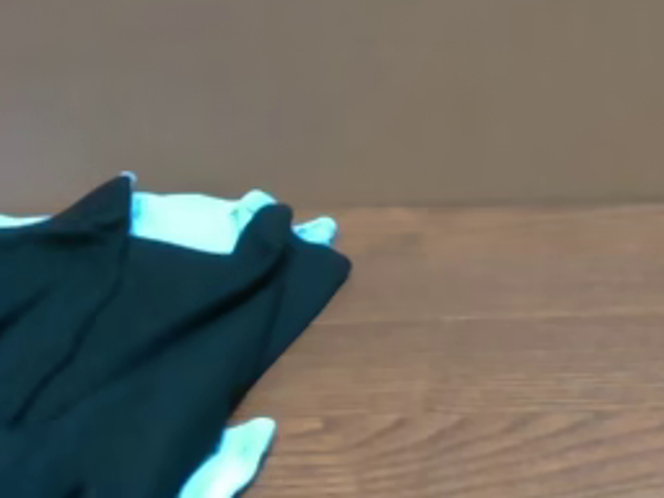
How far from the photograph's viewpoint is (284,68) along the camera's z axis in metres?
0.60

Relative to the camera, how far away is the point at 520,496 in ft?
1.11

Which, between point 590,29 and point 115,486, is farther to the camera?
point 590,29

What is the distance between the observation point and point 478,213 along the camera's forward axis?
0.60 metres

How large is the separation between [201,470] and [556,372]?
17.6 centimetres

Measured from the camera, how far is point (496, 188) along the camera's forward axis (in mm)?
612

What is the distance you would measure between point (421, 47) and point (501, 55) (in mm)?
54

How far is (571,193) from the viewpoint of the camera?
603mm

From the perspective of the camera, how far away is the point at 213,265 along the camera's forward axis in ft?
1.68

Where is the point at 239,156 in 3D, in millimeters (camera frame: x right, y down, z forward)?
(-61, -65, 633)

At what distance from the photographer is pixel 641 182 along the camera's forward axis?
0.59m

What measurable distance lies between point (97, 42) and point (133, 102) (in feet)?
0.14

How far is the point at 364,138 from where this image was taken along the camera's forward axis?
2.006 ft

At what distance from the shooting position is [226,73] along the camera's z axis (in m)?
0.61

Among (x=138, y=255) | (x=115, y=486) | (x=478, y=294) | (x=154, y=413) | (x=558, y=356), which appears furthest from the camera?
(x=138, y=255)

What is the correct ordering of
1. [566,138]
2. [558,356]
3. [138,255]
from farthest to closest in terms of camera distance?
[566,138] > [138,255] > [558,356]

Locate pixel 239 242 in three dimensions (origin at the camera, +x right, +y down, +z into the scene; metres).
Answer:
(-0.052, -0.003, 0.529)

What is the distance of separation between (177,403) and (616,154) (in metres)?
0.36

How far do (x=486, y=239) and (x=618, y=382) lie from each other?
7.17 inches

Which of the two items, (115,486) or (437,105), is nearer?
(115,486)

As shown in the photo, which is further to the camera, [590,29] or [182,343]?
[590,29]

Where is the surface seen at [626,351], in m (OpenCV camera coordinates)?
(0.155, 0.054, 0.423)

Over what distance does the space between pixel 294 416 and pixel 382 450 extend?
0.05 meters
